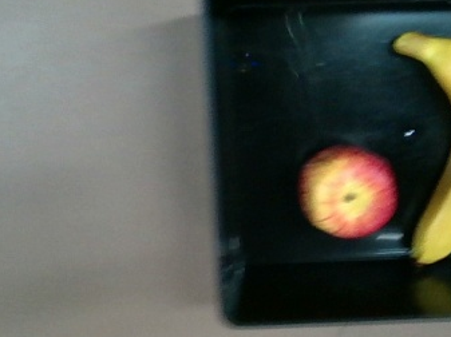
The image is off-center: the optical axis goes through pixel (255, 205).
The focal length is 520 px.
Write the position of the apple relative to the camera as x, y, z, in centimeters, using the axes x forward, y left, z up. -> (38.3, -6.8, 1.5)
